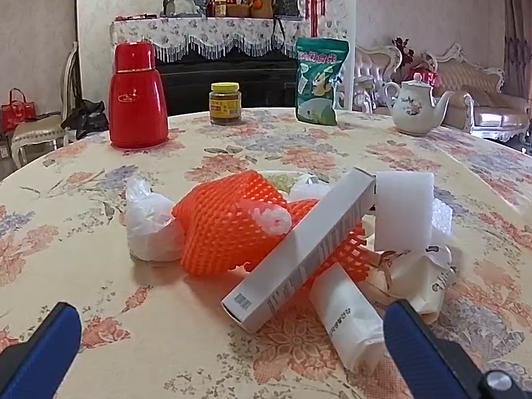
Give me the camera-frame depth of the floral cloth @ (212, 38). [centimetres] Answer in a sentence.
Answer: From where the picture was taken, the floral cloth @ (212, 38) is about 252.6cm away.
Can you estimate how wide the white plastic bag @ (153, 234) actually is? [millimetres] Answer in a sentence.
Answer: The estimated width of the white plastic bag @ (153, 234) is 50mm.
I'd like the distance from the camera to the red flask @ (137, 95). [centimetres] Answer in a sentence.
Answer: Along the camera's viewing axis, the red flask @ (137, 95) is 74.7cm out.
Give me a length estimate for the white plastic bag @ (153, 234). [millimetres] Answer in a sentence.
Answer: From one end to the other, the white plastic bag @ (153, 234) is roughly 70mm.
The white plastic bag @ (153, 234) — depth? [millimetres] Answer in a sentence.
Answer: The distance between the lens and the white plastic bag @ (153, 234) is 338mm.
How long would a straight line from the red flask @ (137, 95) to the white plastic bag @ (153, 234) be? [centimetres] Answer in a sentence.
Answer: A string stretched from the red flask @ (137, 95) to the white plastic bag @ (153, 234) would measure 50.4cm.
